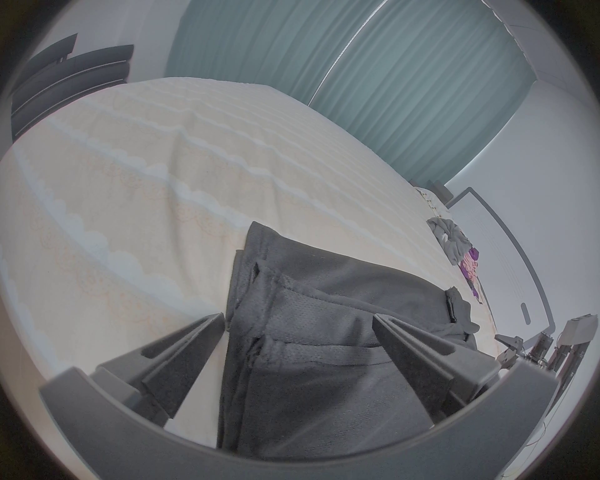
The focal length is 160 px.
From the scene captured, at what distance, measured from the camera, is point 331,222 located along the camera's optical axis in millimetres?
190

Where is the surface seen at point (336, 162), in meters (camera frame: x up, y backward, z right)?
(0.182, -0.351, 0.089)

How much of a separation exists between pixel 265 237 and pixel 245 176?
0.079 meters

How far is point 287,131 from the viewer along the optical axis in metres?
0.315

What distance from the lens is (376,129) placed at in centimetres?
121.2

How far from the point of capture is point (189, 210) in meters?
0.106

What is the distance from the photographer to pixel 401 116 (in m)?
1.067

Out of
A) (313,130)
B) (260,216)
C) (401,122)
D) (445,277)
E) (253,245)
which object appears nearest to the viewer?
(253,245)

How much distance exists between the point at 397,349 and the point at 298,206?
0.500 ft

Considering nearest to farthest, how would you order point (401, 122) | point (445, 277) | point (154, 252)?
point (154, 252) < point (445, 277) < point (401, 122)

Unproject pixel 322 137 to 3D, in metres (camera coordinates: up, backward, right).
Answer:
(0.313, -0.444, 0.073)

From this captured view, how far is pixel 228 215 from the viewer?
0.122 m

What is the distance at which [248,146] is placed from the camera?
0.638ft

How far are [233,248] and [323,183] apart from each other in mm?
182

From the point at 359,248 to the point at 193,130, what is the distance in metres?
0.256

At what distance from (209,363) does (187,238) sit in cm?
7.7

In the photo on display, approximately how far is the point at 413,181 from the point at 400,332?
2024 mm

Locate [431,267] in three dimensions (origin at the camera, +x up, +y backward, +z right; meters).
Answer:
(-0.063, -0.314, 0.313)

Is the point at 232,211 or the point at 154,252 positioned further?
the point at 232,211

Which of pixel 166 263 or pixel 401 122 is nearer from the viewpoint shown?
pixel 166 263

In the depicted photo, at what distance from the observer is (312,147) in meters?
0.329

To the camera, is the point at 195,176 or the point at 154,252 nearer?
the point at 154,252

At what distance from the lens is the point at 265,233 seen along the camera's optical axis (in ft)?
0.399
